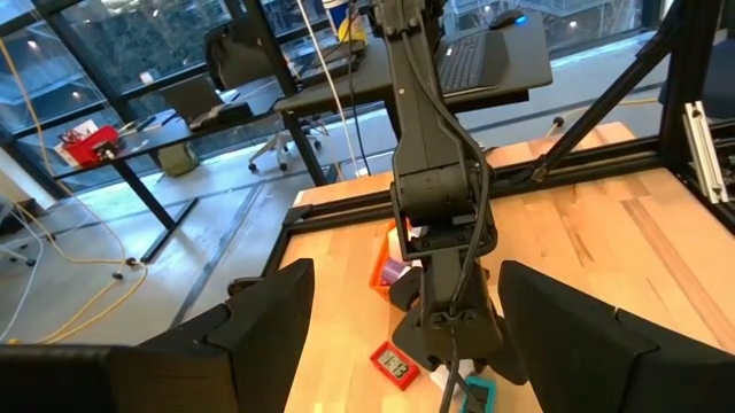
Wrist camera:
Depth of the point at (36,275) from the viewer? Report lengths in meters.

about 3.14 metres

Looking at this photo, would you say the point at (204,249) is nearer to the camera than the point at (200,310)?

nope

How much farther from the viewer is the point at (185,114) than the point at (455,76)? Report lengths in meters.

about 1.16 metres

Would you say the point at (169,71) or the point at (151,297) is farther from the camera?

the point at (169,71)

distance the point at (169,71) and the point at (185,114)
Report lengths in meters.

about 1.80 metres

